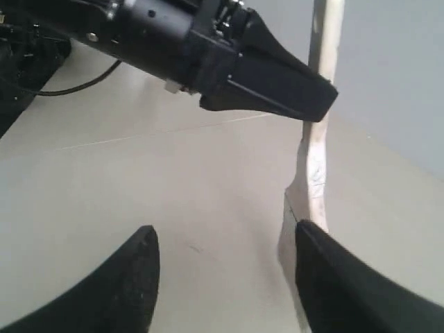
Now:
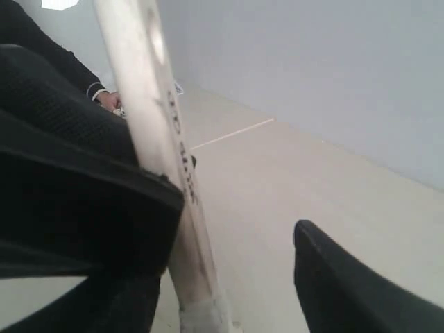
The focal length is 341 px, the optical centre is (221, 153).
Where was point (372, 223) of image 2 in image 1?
[413, 220]
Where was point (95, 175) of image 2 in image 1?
moved
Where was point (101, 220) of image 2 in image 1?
moved
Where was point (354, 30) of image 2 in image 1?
[434, 36]
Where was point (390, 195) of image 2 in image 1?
[433, 199]
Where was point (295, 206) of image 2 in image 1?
[340, 192]
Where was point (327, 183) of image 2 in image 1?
[373, 177]
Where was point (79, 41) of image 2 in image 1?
out of view
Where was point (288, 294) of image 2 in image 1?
hidden
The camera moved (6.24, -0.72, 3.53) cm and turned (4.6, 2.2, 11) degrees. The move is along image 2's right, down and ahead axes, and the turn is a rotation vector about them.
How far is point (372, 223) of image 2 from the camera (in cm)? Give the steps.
Match in image 1: (413, 220)
Lens distortion: small
Without the rotation = (413, 220) rotated by (-4.6, -2.2, -11) degrees = (411, 210)
Disparity in x = 411 - 372 = 39 px
Pixels from centre = 411 - 221 = 190 px
Depth = (focal length * move right - pixels from centre * move ahead) / disparity = (341 * 6.24 - 190 * 3.53) / 39 = (2127.84 - 670.7) / 39 = 1457.14 / 39 = 37.4 cm
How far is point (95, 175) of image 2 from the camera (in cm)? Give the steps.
Match in image 1: it moved, so can't triangulate
Depth ≈ 6.5 cm
